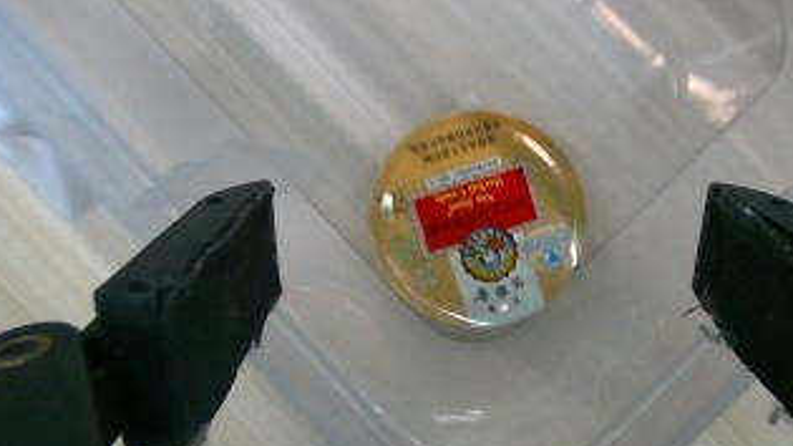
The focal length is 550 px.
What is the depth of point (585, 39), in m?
0.200
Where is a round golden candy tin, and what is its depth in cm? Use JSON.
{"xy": [479, 200], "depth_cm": 17.2}
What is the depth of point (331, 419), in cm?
19.9
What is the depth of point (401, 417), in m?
0.199
